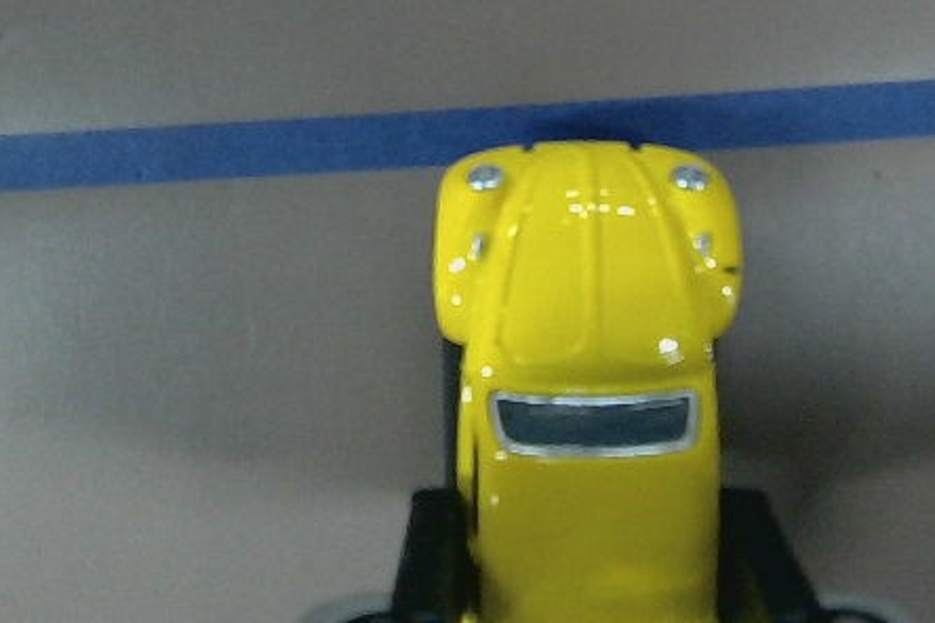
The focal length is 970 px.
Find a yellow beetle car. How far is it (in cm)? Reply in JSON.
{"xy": [588, 257], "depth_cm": 14.6}
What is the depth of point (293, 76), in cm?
17.4
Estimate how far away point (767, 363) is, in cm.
17.9
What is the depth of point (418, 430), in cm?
18.1
